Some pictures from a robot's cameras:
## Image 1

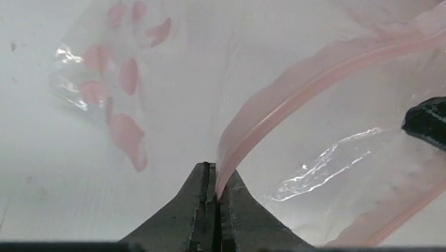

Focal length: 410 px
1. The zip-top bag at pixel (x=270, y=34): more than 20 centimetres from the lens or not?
yep
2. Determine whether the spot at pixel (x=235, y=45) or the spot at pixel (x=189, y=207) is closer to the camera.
the spot at pixel (x=189, y=207)
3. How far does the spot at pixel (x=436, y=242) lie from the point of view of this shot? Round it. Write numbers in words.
thirty-eight centimetres
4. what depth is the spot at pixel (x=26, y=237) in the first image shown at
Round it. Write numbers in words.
thirty-nine centimetres
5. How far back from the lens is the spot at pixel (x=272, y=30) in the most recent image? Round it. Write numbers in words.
forty-four centimetres
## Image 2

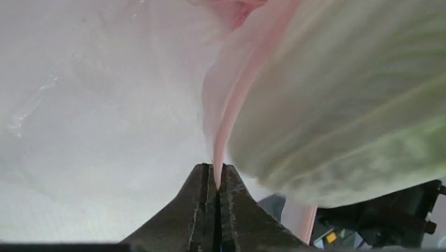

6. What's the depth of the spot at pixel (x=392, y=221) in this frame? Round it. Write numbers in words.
forty-four centimetres
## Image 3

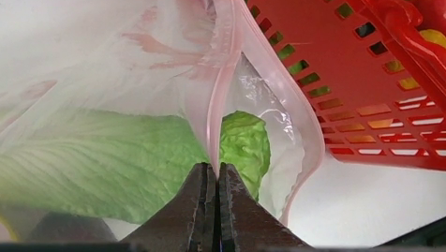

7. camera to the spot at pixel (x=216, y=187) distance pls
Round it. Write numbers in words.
twelve centimetres
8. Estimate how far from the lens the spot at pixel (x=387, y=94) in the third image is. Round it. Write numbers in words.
twenty-eight centimetres
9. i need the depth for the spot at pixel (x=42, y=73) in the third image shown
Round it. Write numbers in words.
thirty-eight centimetres
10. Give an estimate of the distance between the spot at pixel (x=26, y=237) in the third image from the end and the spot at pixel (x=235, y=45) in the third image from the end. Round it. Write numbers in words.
twenty-eight centimetres
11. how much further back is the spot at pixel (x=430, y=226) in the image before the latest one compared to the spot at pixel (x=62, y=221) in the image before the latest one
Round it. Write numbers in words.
eight centimetres
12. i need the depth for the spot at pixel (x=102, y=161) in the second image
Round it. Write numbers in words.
thirty-five centimetres
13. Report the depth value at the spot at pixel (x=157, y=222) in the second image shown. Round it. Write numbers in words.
nine centimetres
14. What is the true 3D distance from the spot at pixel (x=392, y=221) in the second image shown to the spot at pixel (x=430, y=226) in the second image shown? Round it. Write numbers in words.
four centimetres
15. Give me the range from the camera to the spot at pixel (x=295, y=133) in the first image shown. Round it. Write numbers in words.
forty centimetres
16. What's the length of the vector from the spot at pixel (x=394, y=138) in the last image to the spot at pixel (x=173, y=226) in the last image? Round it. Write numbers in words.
twenty-eight centimetres
